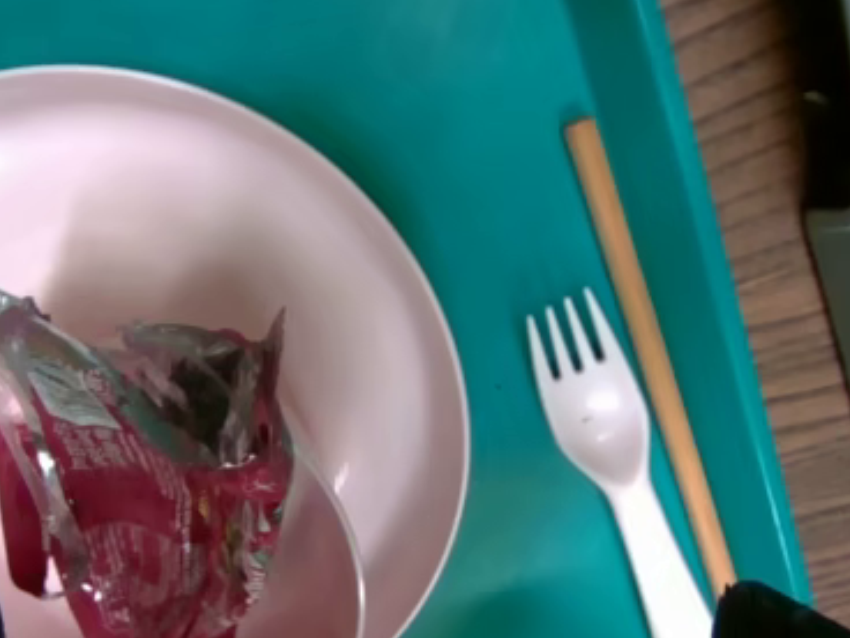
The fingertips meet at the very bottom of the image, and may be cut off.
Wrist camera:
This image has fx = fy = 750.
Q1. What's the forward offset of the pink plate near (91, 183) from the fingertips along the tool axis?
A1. Approx. 114 mm.

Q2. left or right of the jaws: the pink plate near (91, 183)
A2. Left, no doubt.

